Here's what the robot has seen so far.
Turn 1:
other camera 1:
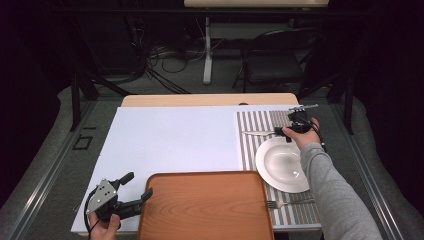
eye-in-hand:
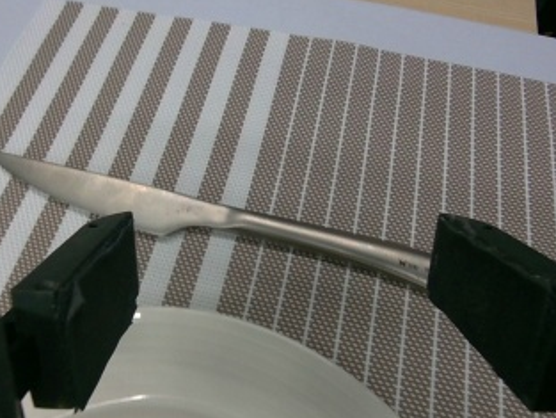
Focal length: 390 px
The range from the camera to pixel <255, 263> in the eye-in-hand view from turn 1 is 6.5 inches.
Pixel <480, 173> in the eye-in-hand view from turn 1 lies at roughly 7.5 inches from the camera.
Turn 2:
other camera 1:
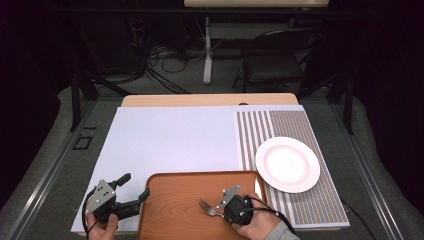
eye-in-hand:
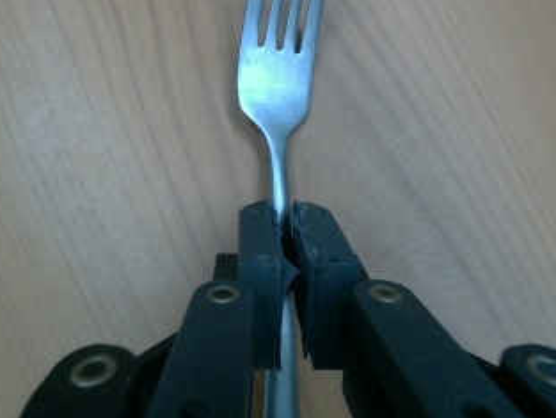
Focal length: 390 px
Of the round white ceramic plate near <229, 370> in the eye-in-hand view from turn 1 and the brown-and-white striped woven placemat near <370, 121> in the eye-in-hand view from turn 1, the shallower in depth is the round white ceramic plate.
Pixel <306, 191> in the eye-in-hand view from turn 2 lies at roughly 4.6 inches from the camera.
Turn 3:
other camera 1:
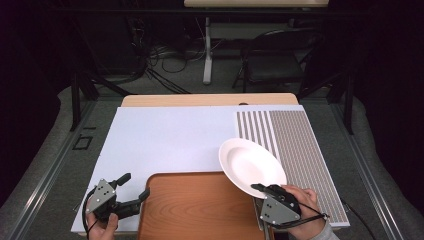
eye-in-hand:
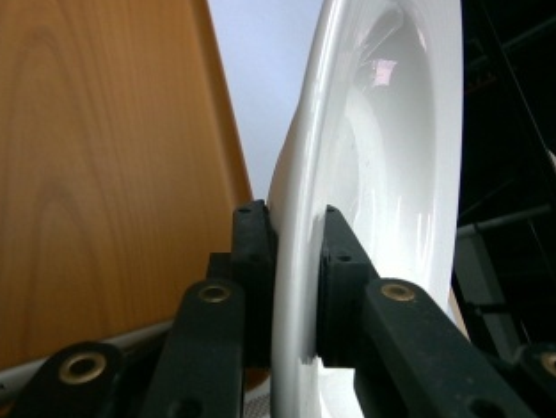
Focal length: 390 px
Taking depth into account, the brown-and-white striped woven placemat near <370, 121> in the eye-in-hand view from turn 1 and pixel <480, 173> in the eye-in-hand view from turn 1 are 2.2 inches apart.
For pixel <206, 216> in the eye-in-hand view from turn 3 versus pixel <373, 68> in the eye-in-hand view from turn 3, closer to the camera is pixel <373, 68> in the eye-in-hand view from turn 3.
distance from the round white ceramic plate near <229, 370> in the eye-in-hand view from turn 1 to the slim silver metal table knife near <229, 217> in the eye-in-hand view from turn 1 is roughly 2.7 inches
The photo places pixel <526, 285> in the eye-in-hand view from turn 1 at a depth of 2.7 inches.
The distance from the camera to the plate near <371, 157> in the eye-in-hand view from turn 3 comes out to 7.3 inches.
